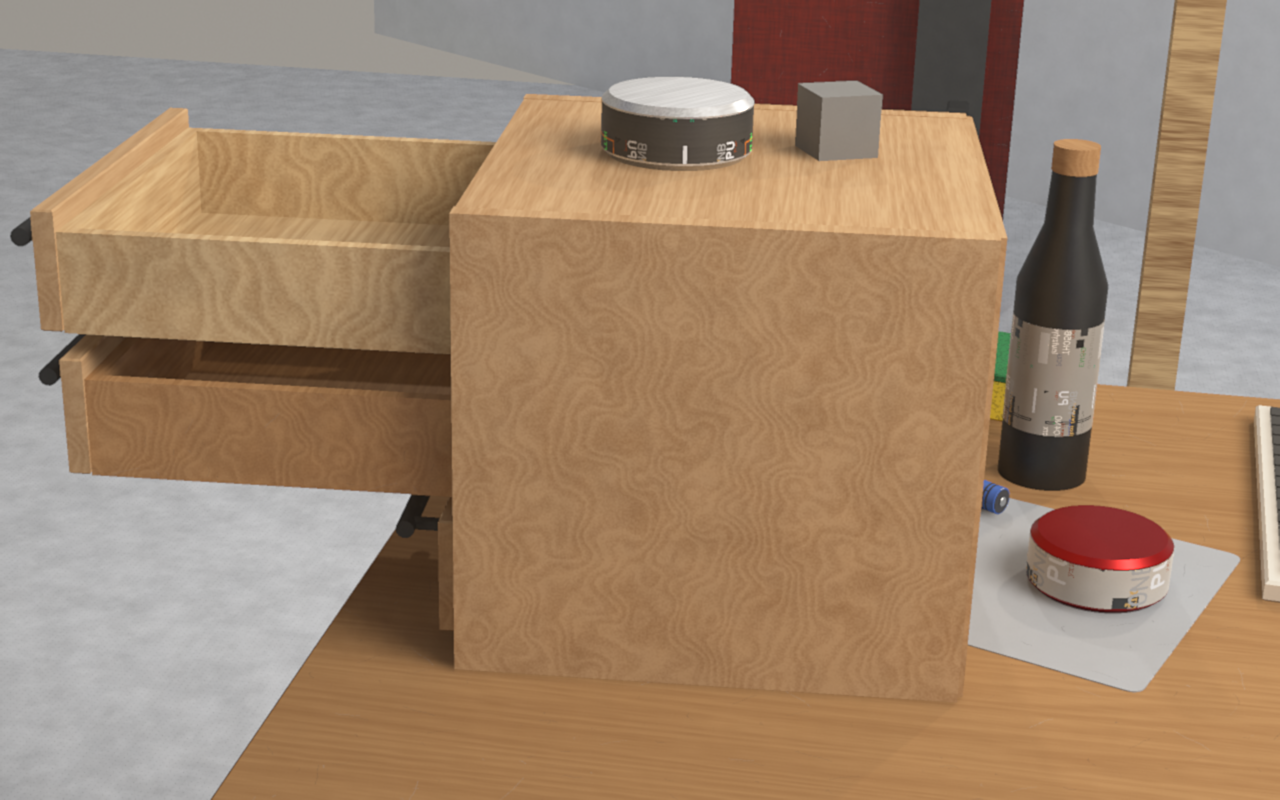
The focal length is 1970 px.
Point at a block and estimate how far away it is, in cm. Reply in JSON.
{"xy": [838, 120], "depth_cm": 109.7}
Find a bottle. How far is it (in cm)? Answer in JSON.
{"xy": [1056, 334], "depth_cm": 128.8}
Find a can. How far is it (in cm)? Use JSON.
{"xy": [1099, 559], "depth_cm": 115.1}
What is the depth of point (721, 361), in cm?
100.3
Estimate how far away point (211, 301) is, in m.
1.04
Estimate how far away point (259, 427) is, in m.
1.06
